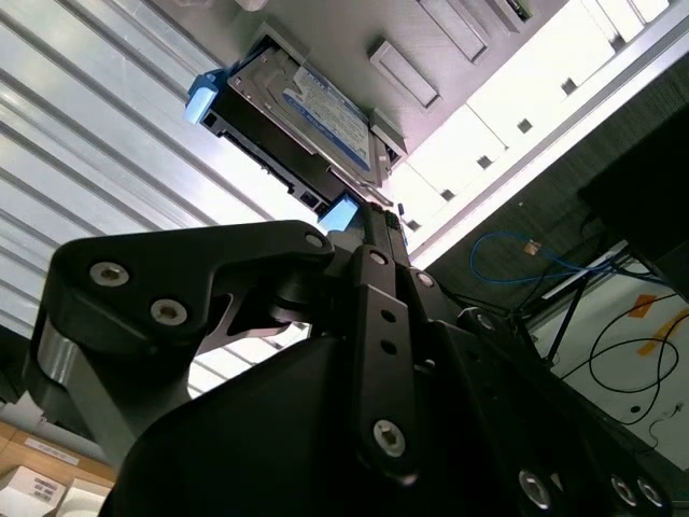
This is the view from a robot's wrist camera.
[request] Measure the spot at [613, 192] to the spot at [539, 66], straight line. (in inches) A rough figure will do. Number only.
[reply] 41
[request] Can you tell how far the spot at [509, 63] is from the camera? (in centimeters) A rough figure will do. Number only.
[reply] 30
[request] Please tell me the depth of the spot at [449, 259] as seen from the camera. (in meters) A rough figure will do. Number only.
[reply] 1.35
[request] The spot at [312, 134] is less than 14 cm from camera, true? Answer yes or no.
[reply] No.
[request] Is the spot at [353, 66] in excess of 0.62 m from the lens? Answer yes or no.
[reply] No.
